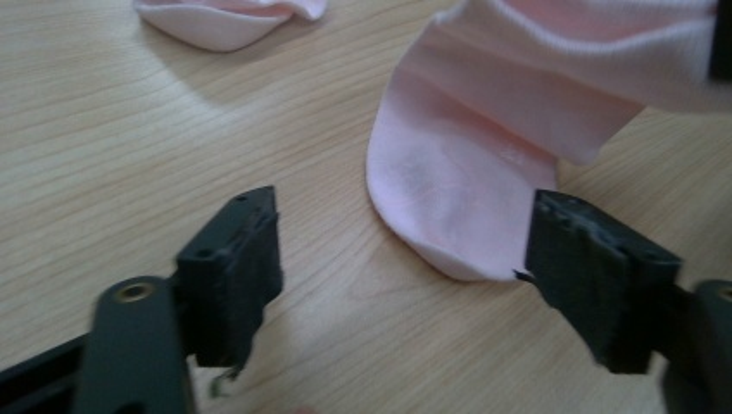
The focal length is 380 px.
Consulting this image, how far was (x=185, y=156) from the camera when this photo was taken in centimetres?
13.9

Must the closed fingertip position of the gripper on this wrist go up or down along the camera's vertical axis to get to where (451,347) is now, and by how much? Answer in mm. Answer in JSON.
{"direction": "down", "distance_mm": 41}

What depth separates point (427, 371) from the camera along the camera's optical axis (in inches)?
4.31

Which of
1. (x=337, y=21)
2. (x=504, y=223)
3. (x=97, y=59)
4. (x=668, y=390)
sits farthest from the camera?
(x=337, y=21)

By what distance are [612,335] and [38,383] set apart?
3.78 inches

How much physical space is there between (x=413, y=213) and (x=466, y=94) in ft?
0.18

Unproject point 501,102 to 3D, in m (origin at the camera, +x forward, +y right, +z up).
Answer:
(0.146, 0.053, 0.041)

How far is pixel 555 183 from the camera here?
0.15 metres

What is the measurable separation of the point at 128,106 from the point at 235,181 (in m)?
0.06

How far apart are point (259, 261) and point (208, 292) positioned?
0.02m

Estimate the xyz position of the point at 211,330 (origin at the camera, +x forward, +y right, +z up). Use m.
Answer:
(0.069, -0.029, -0.023)

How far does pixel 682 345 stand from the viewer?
0.06 meters

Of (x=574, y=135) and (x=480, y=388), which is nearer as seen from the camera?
(x=480, y=388)

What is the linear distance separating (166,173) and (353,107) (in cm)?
8.0

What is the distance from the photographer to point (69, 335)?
0.333 ft

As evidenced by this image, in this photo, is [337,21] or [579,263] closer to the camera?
[579,263]

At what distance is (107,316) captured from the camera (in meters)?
0.06

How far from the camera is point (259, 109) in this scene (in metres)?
0.16

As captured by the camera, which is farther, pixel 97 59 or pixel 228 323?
pixel 97 59

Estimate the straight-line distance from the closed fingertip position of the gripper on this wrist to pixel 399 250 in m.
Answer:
0.02

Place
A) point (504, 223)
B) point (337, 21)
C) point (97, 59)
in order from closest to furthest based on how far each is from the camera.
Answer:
point (504, 223), point (97, 59), point (337, 21)

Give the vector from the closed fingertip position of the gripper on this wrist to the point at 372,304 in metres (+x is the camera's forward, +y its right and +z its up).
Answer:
(0.006, -0.008, -0.029)

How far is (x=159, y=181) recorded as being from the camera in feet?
0.43

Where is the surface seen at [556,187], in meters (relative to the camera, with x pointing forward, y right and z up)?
(0.154, 0.078, 0.008)

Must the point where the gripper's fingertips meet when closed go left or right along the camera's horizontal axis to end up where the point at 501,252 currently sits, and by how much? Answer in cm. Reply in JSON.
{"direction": "right", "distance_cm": 3.8}

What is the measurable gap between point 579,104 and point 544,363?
8.9 cm

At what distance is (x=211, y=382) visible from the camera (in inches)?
3.88
